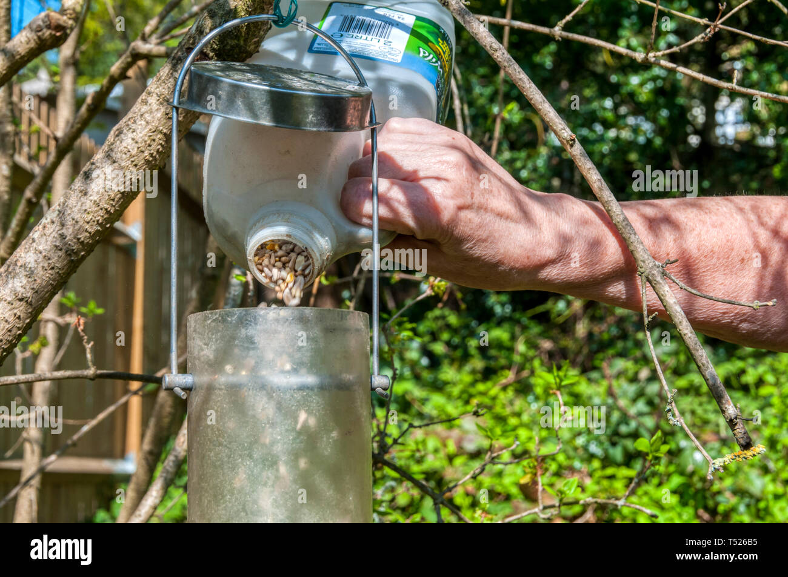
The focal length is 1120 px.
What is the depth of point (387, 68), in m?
0.657
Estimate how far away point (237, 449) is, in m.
0.534
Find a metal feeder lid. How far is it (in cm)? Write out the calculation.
Pixel: (277, 96)
Opposite edges: (189, 85), (369, 109)
Span in pixels = √((369 − 189)² + (109 − 85)²) = 182 px
True span ≈ 8.7 cm
Depth = focal length × true span / span in pixels = 1120 × 8.7 / 182 = 53.5 cm
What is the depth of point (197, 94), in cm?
53.7
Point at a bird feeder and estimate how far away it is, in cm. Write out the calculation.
Pixel: (277, 353)
Opposite edges: (265, 14), (281, 518)
Span in pixels = √((281 − 265)² + (518 − 14)²) = 504 px
True span ≈ 24.2 cm
Depth = focal length × true span / span in pixels = 1120 × 24.2 / 504 = 53.8 cm
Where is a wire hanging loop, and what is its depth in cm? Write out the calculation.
Pixel: (184, 69)
Opposite edges: (184, 396), (276, 0)
Span in pixels = √((276 − 184)² + (396 − 0)²) = 407 px
True span ≈ 20.4 cm
Depth = focal length × true span / span in pixels = 1120 × 20.4 / 407 = 56.1 cm
